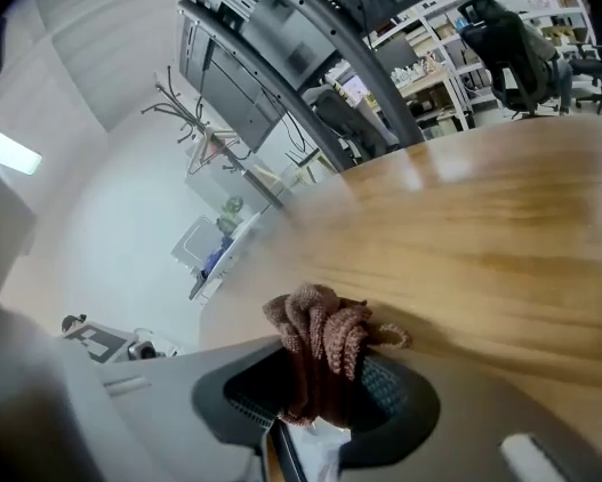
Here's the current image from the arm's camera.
Say the depth of the cloth seen at <319, 335>. Give it in mm. Answer in a sentence.
Answer: It's 82 mm away.
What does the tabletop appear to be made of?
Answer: Wood or wood-look laminate
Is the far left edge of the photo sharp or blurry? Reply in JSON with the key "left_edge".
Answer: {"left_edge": "blurry"}
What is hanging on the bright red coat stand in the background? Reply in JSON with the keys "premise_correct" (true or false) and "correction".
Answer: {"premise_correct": false, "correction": "The coat stand is not bright red; it is a dark, greyish-brown colour, with what look like hangers on it."}
